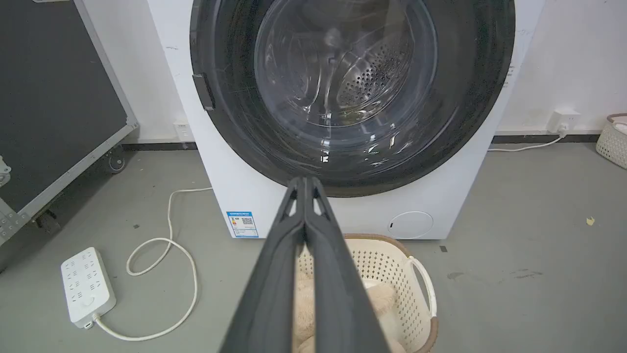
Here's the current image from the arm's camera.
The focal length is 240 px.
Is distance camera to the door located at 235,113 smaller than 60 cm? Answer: yes
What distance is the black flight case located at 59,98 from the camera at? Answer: I'd estimate 77.1 cm.
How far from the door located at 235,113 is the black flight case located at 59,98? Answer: approx 80.8 cm
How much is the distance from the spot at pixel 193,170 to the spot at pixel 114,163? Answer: Around 37.5 cm.
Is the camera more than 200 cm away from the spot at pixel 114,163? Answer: no
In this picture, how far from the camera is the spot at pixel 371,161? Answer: Roughly 46.6 cm.
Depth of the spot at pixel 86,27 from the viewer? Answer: Roughly 85.0 cm from the viewpoint.
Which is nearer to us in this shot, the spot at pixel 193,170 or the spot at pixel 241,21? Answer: The spot at pixel 241,21, by the look of it.
